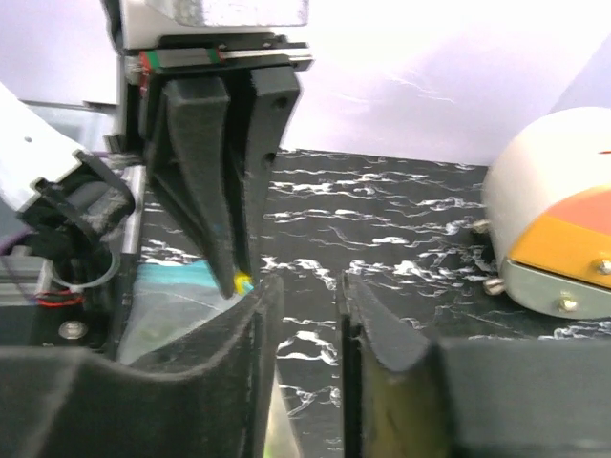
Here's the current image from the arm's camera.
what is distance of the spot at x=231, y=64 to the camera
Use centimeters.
About 16.2 cm
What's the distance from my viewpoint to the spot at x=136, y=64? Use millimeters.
About 155 mm
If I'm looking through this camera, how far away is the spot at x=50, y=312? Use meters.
About 0.434 m
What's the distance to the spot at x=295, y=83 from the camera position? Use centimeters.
About 17.7 cm
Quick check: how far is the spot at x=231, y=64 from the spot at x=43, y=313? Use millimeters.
About 389 mm
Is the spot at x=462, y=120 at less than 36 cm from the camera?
No
